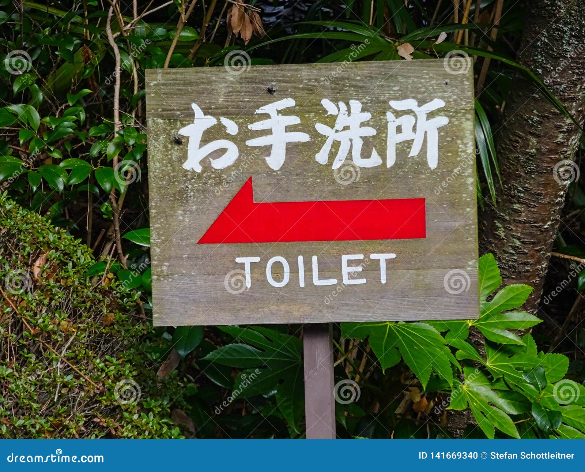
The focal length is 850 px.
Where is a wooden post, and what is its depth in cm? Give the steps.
Position in the image: (319, 382)
Edges: (316, 324), (321, 438)
Size in pixels = √((321 − 316)² + (438 − 324)²) = 114 px
Real size ≈ 15.2 cm
Depth = focal length × real size / size in pixels = 850 × 15.2 / 114 = 113.3 cm
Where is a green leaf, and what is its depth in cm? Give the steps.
Position in the image: (406, 346)
Edges: (342, 323), (457, 366)
Size in pixels = √((457 − 342)² + (366 − 323)²) = 123 px
Real size ≈ 17.9 cm
Depth = focal length × real size / size in pixels = 850 × 17.9 / 123 = 123.7 cm
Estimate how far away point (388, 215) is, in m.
1.095
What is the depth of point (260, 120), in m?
1.105
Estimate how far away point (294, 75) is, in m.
1.109
